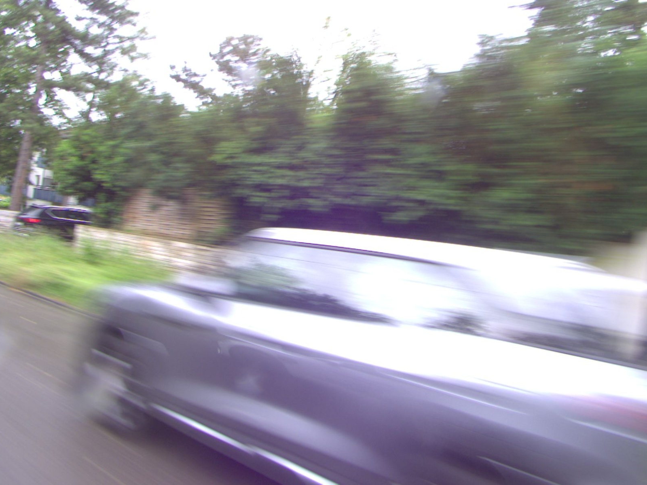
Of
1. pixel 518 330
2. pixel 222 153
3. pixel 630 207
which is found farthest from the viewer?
pixel 222 153

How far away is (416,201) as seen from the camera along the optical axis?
7385mm

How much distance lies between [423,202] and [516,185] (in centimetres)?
156

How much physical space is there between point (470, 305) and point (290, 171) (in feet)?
24.9

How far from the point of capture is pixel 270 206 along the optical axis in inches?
390

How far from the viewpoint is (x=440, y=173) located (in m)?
7.27

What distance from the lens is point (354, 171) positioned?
795 cm

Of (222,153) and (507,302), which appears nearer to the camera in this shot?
(507,302)

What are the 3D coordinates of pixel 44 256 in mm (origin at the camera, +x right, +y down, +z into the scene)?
(-6150, 305, 8867)

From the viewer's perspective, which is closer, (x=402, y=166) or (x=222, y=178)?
(x=402, y=166)

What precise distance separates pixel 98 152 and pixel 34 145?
10.7m

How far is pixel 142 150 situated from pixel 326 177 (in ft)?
20.4

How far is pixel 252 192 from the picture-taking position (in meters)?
9.85

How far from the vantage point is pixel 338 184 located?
27.7ft

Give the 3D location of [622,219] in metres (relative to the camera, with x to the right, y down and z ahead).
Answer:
(4.83, -0.36, 6.41)

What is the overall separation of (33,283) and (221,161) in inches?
181

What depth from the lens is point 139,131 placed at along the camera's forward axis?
13.7 metres

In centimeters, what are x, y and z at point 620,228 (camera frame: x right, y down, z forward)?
(493, -22, 657)

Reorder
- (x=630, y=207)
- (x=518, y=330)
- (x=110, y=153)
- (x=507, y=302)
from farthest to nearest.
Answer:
(x=110, y=153), (x=630, y=207), (x=518, y=330), (x=507, y=302)

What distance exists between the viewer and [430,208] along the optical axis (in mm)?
7360

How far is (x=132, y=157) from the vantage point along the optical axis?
11652 millimetres

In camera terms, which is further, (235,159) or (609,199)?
(235,159)

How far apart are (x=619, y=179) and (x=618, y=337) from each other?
5981 mm
